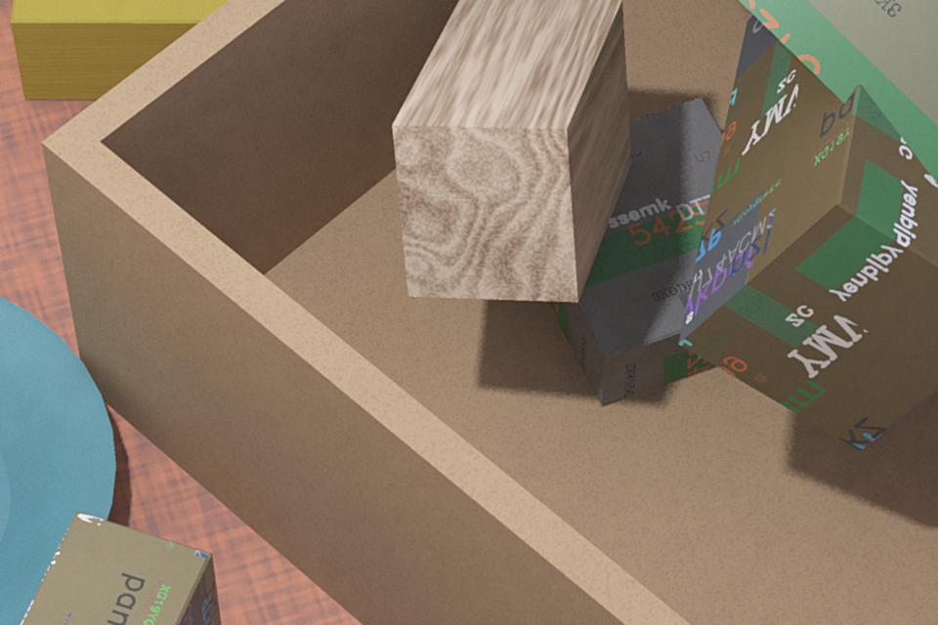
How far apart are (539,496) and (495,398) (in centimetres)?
3.7

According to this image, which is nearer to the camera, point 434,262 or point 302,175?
point 434,262

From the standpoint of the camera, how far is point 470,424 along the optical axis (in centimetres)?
97.6

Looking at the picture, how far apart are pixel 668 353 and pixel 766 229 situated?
3.91 inches

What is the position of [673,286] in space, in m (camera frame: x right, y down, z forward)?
(0.061, -0.008, 0.972)

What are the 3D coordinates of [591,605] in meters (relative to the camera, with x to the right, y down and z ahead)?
(0.031, 0.073, 0.811)

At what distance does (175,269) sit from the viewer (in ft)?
2.872

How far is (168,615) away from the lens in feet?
2.774

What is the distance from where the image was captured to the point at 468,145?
899mm

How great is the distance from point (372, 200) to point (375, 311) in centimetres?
4.3

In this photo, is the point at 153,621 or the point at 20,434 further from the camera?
the point at 20,434

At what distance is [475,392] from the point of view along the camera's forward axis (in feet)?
3.225

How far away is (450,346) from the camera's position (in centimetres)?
99.3

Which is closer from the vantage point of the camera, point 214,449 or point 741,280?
point 741,280

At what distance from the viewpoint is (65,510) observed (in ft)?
3.105

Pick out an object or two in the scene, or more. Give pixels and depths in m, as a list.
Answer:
- block (514,149): 0.896 m

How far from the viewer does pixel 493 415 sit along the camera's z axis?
97.8 cm

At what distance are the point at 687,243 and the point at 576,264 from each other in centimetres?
7.9
